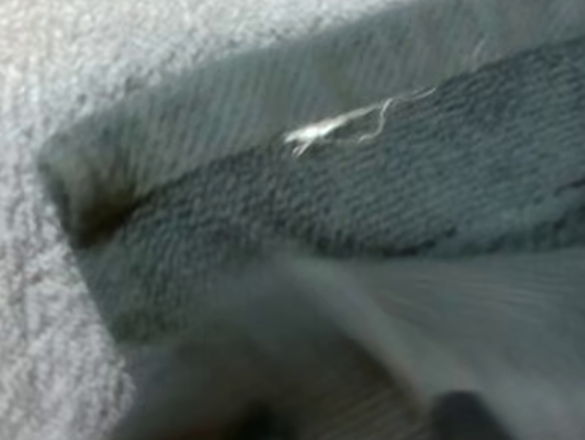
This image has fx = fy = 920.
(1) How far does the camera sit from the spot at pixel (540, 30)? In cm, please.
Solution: Its depth is about 13.7 centimetres.
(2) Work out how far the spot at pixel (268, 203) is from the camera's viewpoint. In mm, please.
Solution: The spot at pixel (268, 203) sits about 117 millimetres away.
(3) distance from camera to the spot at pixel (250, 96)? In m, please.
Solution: Around 0.116 metres.
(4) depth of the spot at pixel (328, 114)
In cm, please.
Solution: Its depth is about 12.2 centimetres.
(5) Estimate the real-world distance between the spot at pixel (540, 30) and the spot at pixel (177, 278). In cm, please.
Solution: About 6.7 centimetres, straight-line.
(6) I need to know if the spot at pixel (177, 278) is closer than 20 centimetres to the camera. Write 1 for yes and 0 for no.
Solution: 1
